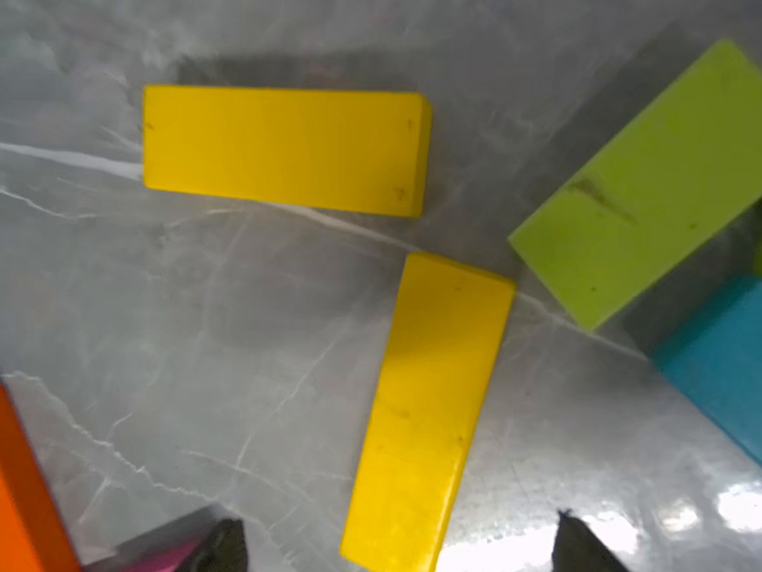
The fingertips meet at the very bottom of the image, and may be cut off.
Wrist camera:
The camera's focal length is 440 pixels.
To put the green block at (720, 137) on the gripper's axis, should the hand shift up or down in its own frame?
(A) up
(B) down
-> (A)
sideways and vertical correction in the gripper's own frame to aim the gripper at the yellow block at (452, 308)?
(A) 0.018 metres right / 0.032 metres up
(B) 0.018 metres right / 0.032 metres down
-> (A)
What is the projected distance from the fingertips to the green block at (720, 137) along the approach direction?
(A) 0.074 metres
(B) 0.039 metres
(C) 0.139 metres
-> (B)
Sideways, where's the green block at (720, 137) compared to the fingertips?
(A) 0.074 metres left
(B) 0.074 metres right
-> (B)
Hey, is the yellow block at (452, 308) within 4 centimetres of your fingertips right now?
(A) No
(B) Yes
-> (A)
